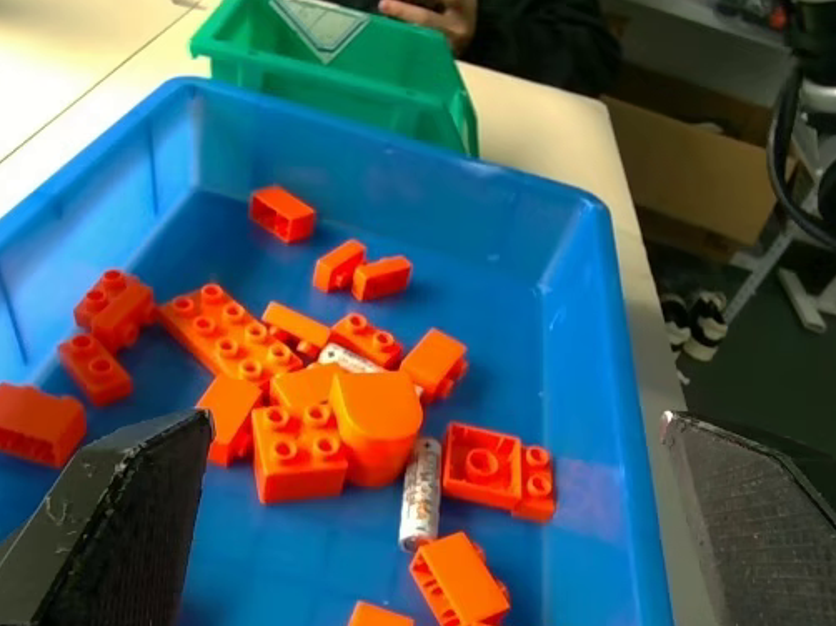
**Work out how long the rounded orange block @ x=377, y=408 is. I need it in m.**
About 0.041 m

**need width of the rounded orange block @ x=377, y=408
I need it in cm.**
About 2.8 cm

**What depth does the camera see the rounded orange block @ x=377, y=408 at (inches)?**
About 9.3 in

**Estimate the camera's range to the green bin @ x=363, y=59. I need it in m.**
About 0.438 m

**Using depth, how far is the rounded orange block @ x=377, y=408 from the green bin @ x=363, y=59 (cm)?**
About 30.3 cm

